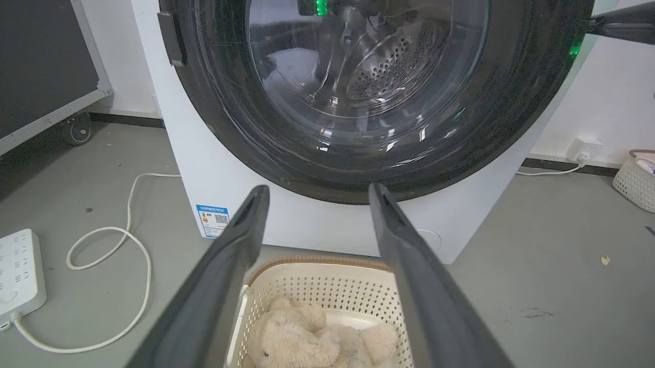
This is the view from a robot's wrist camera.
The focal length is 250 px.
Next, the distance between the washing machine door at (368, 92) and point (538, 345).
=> about 621 millimetres
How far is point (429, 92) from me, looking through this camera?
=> about 385 millimetres
